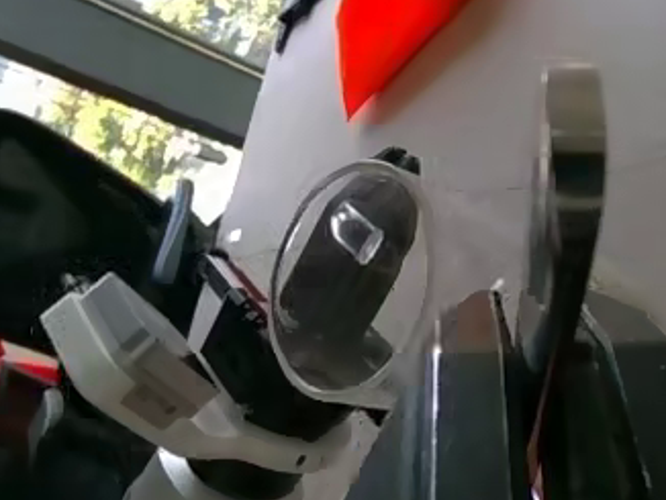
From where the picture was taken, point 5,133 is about 101.1 cm away.
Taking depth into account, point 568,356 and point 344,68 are 52.3 cm apart.
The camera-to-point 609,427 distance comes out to 6.5 cm.
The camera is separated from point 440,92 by 49.9 cm.
